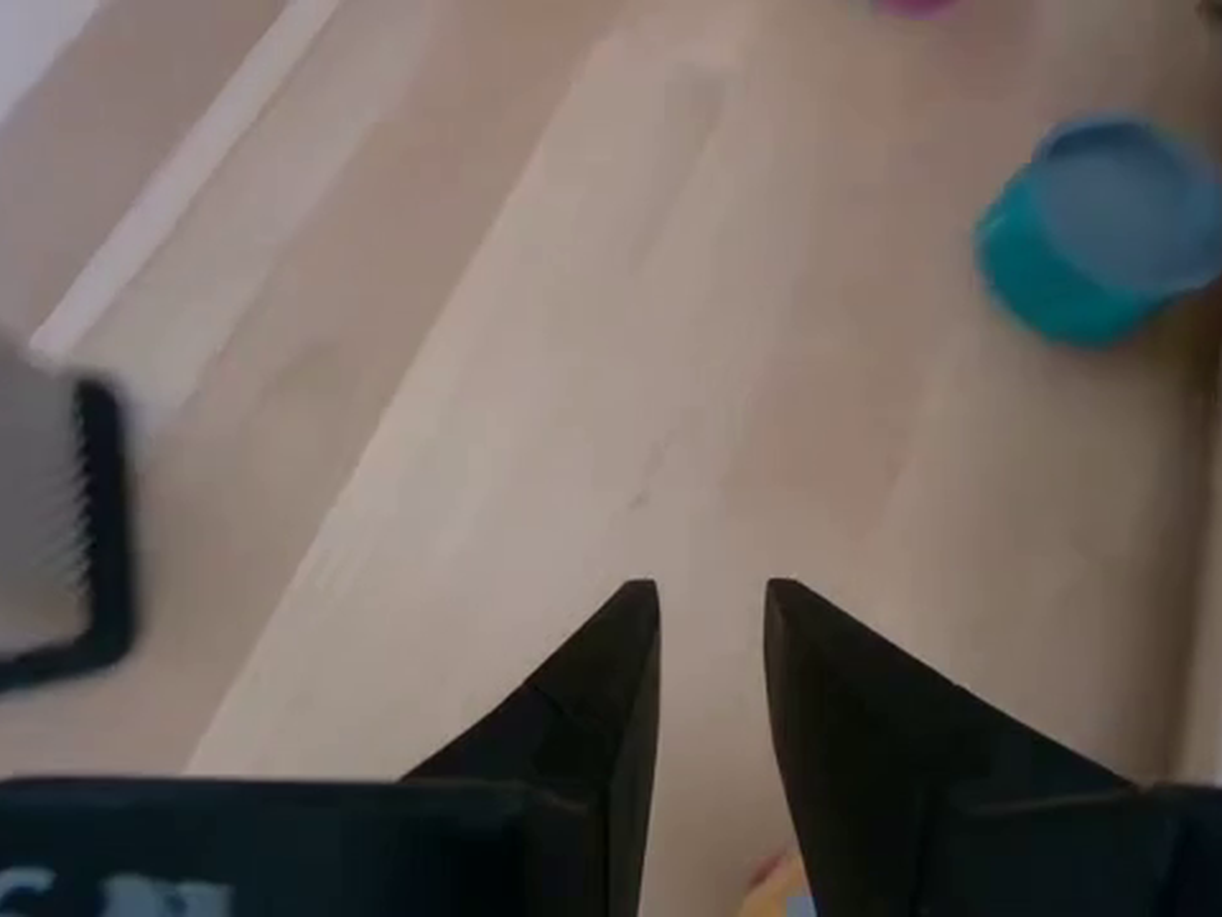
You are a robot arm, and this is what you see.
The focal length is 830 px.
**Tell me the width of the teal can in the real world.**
Around 2.8in across.

